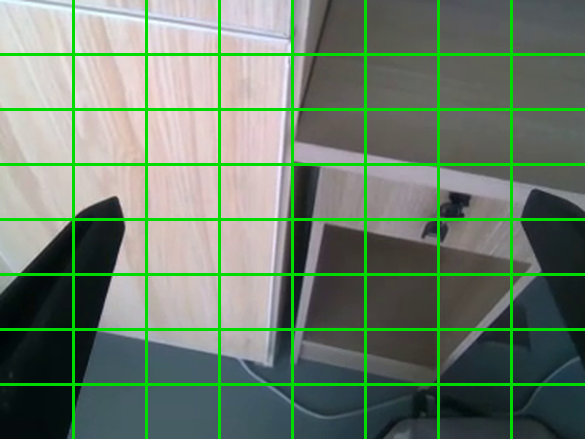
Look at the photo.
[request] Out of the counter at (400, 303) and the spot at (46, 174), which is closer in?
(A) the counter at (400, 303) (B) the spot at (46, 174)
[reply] (B) the spot at (46, 174)
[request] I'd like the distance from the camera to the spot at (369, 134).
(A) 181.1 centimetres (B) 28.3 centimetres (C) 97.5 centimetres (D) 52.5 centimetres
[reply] (D) 52.5 centimetres
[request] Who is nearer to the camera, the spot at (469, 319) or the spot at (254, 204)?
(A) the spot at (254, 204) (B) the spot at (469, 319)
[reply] (A) the spot at (254, 204)
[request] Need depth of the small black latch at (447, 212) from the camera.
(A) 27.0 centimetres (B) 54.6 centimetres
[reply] (B) 54.6 centimetres
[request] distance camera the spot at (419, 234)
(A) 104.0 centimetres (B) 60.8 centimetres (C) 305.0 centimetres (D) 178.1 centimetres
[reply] (B) 60.8 centimetres
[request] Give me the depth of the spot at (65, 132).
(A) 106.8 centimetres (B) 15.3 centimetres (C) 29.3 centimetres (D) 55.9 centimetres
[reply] (D) 55.9 centimetres
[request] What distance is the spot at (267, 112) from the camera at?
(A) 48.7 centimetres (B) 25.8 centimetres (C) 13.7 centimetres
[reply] (A) 48.7 centimetres
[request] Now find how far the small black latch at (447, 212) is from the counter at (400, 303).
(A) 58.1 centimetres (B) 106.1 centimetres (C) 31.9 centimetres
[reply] (A) 58.1 centimetres
